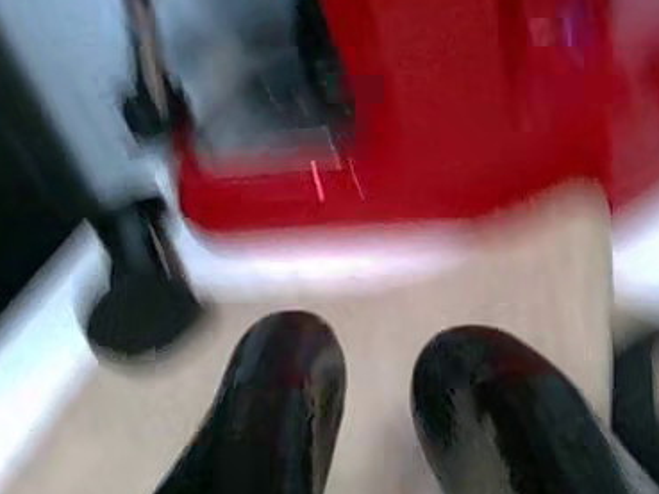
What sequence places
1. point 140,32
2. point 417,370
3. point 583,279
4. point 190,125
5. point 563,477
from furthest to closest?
point 190,125 > point 140,32 > point 583,279 > point 417,370 > point 563,477

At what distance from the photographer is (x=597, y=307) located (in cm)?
24.0

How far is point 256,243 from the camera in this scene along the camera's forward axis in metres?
0.362

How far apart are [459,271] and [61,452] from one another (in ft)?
0.577

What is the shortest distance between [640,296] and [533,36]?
11.0 cm

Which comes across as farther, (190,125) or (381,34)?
(190,125)

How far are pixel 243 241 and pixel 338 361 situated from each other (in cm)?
27.4

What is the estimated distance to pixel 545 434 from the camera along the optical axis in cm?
6.7

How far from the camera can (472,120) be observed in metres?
0.288

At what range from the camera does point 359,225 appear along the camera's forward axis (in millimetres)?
332

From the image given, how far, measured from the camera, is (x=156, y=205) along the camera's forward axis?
0.410 m

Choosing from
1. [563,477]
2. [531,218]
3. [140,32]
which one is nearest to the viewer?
[563,477]

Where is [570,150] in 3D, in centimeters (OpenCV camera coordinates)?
(9.4, -3.7, 28.4)

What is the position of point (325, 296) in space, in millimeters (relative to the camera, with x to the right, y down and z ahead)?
(-2, 23, 319)

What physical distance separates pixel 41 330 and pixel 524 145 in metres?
0.259

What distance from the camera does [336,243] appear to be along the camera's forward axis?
342 millimetres

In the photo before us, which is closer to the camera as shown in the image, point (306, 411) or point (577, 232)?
point (306, 411)

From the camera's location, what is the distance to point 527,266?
0.270 metres

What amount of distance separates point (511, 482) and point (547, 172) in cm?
23.8

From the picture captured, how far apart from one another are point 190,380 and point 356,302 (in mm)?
78

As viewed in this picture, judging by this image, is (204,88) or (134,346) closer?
(134,346)

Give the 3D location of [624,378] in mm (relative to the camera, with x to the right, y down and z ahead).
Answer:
(89, 40, 216)

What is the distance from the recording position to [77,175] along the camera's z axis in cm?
66.4
